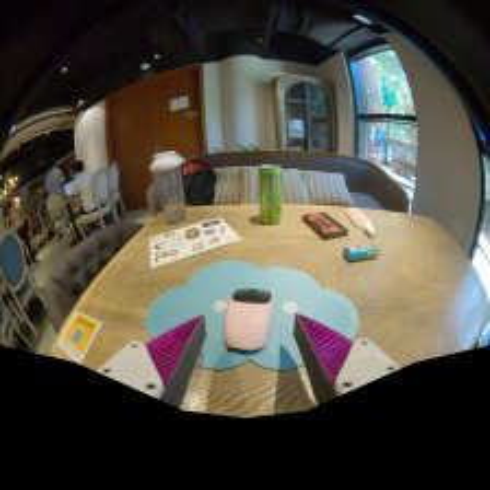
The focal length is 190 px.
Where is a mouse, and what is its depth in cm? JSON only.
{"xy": [248, 311], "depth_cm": 22.7}
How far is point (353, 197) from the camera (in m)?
1.148
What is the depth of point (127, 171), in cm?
269.5
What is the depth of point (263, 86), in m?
2.089
